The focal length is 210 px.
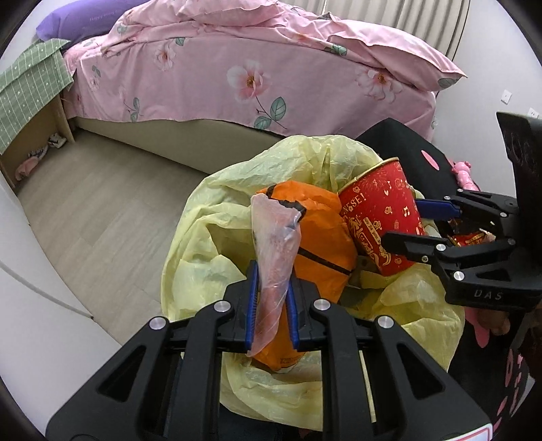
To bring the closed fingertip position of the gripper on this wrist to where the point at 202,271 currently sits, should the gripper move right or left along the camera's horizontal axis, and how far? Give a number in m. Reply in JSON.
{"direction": "left", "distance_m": 0.036}

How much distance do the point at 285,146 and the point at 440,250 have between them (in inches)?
5.95

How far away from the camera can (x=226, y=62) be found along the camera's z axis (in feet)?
1.40

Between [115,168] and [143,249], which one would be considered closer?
[143,249]

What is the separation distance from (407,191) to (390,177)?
18mm

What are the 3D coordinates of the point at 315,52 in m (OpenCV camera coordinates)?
(0.104, -0.364, 0.348)

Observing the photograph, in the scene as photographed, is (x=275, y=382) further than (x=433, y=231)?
No

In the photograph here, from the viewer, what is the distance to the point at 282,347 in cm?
9.5

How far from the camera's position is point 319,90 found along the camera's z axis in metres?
0.41

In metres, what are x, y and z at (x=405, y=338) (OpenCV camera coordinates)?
(0.048, 0.043, 0.052)

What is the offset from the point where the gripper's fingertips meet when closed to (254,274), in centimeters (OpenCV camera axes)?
(-0.6, -0.7, -3.4)

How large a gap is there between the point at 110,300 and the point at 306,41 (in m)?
0.90

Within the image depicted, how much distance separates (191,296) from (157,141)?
0.85m

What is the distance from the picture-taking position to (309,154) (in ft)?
0.61

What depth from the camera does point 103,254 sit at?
1.854 feet

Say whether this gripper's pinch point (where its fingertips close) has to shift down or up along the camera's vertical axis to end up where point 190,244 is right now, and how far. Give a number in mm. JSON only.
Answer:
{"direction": "up", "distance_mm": 19}

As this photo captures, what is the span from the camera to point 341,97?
40.8 cm

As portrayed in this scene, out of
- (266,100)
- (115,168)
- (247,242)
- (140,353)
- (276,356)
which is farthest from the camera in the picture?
(115,168)

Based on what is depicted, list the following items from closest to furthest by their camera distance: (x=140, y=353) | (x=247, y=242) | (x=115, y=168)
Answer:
(x=140, y=353) → (x=247, y=242) → (x=115, y=168)

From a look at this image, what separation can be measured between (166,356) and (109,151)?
1.22 metres

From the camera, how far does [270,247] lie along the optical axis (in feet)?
0.31

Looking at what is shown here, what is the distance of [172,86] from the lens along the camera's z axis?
20.59 inches

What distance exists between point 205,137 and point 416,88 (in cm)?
64.3

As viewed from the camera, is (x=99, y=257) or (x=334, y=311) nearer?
(x=334, y=311)

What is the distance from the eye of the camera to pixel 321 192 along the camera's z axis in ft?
0.46

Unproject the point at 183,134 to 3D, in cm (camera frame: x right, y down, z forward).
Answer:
(-30.5, -29.4, 66.6)

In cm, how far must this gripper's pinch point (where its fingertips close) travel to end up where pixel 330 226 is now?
5.1
